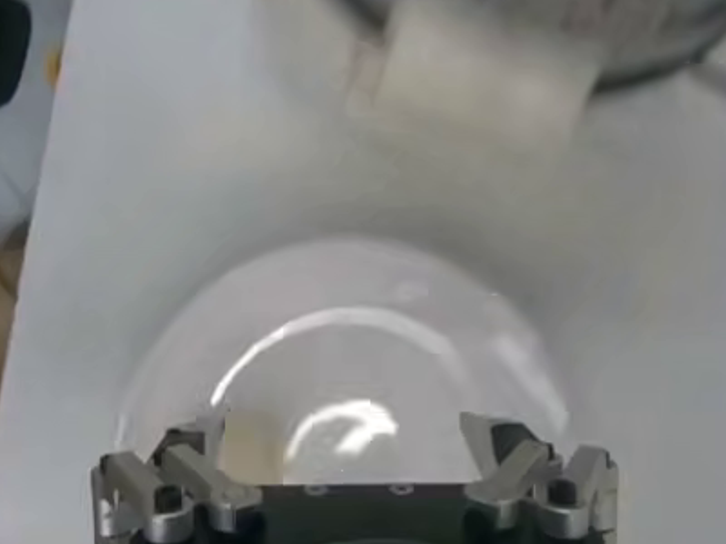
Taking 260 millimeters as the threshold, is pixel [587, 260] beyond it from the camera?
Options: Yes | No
Yes
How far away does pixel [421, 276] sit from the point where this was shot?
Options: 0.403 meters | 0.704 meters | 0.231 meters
0.403 meters
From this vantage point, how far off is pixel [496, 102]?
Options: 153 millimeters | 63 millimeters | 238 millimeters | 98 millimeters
238 millimeters
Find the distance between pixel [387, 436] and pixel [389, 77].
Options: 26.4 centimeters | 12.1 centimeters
26.4 centimeters
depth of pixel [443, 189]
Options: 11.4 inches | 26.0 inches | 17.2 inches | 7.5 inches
17.2 inches
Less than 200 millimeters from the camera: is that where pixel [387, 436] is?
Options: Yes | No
No
